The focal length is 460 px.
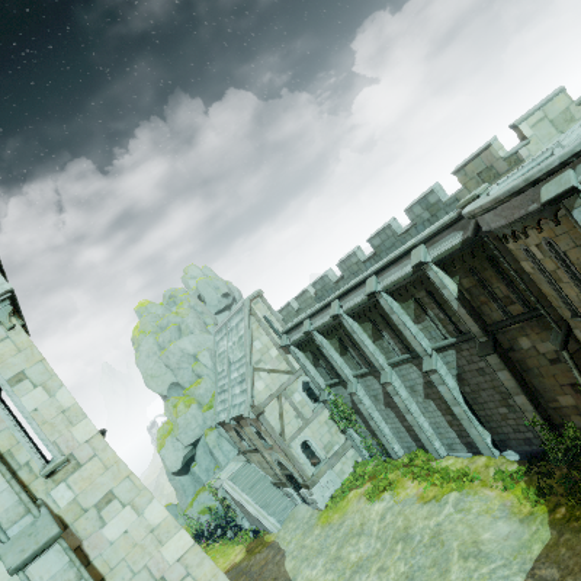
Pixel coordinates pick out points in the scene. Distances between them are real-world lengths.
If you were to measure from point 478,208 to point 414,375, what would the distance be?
12564mm

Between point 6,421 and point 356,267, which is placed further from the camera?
point 356,267

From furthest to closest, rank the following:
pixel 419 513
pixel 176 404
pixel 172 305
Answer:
pixel 172 305 → pixel 176 404 → pixel 419 513

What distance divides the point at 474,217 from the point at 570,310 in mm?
3775

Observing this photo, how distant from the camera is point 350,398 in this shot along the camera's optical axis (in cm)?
2953

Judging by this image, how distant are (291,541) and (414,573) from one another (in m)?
12.6

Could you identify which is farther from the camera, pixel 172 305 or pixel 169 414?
pixel 172 305

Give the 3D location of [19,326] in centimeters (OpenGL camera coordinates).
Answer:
(-546, -71, -971)

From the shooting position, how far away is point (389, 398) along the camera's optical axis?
26137 mm

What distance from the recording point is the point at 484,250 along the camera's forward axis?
1665cm

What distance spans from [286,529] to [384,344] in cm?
1498

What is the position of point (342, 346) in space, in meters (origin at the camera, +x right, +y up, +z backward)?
(3.08, -3.25, -27.21)

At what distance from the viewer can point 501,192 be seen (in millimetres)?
11663

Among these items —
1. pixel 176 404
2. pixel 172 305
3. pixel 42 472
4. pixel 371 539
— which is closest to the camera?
pixel 42 472

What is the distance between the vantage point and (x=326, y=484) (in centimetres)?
2934

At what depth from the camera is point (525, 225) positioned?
39.7 ft

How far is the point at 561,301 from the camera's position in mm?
13032

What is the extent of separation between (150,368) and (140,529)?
130 feet

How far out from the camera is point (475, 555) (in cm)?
1654

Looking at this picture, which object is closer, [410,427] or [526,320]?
[526,320]

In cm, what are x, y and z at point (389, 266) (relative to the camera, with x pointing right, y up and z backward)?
(450, 109, -2062)

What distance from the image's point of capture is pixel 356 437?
30719 mm

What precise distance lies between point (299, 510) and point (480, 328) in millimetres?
19871
